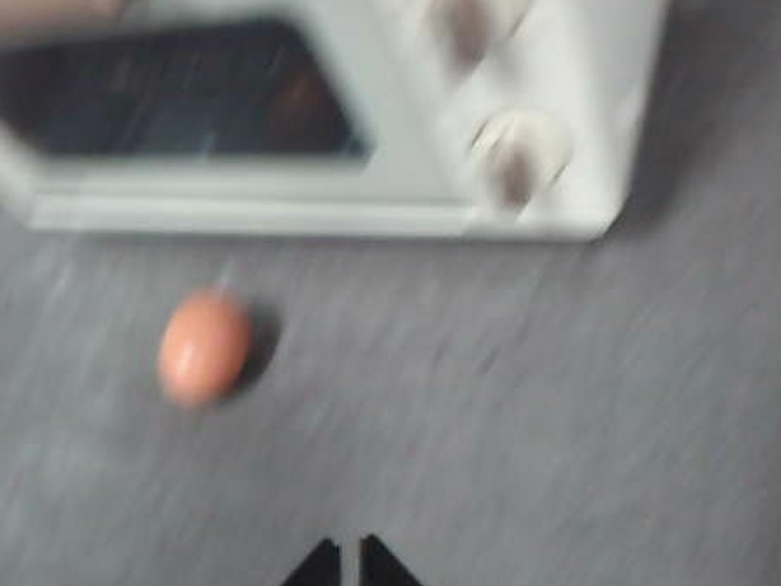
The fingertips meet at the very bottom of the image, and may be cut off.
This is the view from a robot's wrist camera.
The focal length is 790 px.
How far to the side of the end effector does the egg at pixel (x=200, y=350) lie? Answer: 7.1 cm to the left
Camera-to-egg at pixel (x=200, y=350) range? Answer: 38.6 cm
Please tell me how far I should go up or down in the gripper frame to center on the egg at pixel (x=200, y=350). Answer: 5.8 cm down
